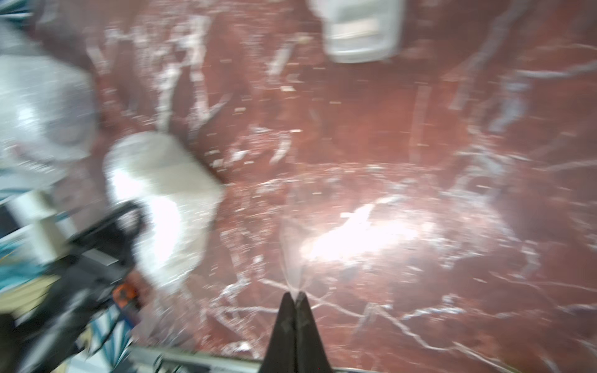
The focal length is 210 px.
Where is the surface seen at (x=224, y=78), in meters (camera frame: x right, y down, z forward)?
(-0.081, -0.116, 0.249)

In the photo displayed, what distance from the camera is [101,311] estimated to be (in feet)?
0.858

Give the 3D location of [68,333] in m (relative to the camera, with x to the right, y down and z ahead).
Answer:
(-0.257, 0.160, 0.239)

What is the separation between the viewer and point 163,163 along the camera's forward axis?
24.7cm

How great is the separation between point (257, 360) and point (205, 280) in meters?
0.162

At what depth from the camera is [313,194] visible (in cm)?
23.8

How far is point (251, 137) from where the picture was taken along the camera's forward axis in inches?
10.03

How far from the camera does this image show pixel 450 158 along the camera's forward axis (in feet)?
0.570

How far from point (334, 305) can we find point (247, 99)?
259 mm

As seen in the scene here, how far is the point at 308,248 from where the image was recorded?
0.260 m

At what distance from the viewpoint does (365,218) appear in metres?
0.219

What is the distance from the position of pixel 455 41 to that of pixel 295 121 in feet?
0.464

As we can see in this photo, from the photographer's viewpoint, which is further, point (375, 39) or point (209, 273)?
point (209, 273)

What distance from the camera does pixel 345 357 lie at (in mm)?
280

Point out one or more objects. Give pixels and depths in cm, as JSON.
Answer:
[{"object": "grey tape dispenser", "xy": [361, 32], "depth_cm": 14.3}]

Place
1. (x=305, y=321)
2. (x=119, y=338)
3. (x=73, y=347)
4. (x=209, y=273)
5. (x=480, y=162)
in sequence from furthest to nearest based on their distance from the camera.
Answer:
(x=119, y=338) → (x=209, y=273) → (x=73, y=347) → (x=480, y=162) → (x=305, y=321)

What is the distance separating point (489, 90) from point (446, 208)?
0.294 ft
